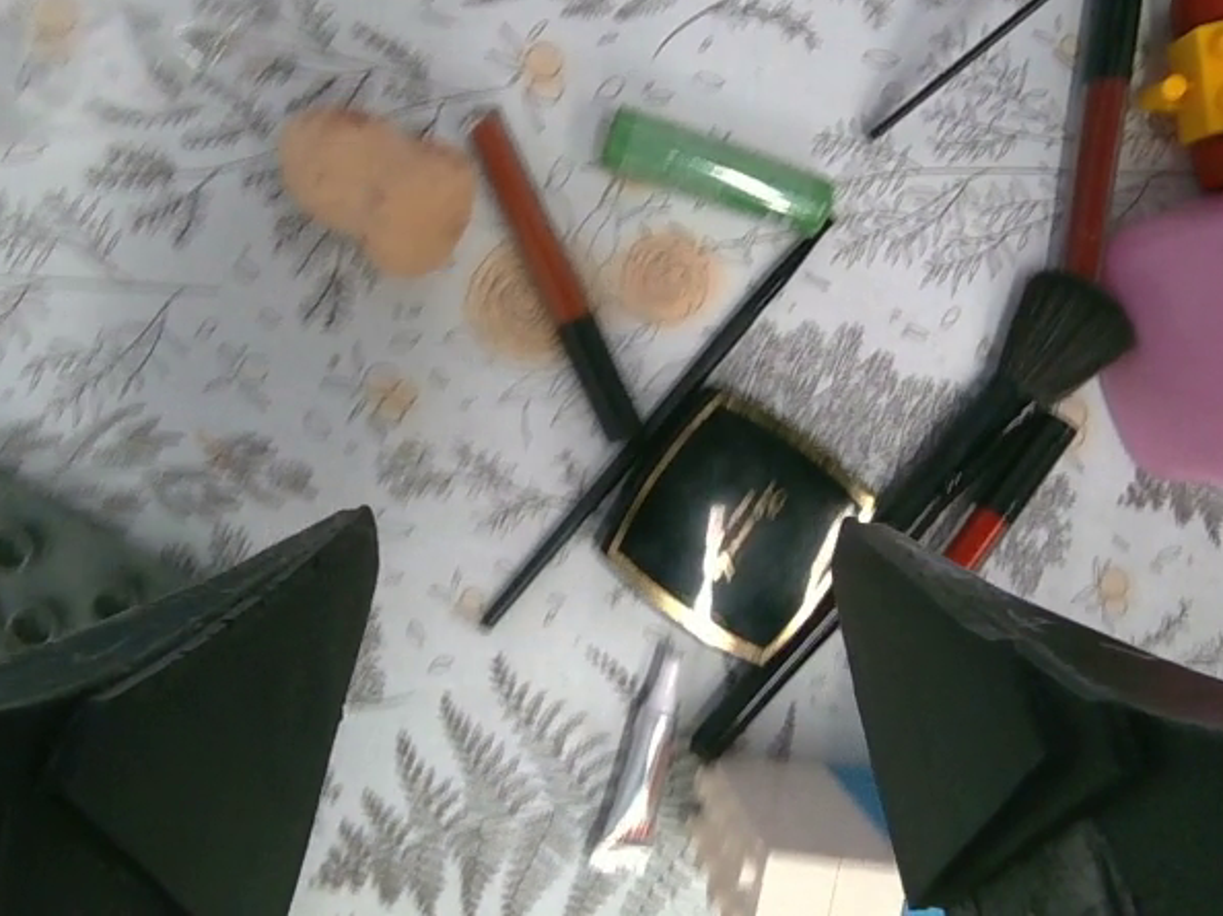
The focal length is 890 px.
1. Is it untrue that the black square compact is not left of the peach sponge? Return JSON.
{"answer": "no"}
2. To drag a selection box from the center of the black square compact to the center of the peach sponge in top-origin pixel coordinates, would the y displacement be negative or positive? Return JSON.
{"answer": "negative"}
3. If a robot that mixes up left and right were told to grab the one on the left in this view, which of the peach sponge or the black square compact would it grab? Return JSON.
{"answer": "the black square compact"}
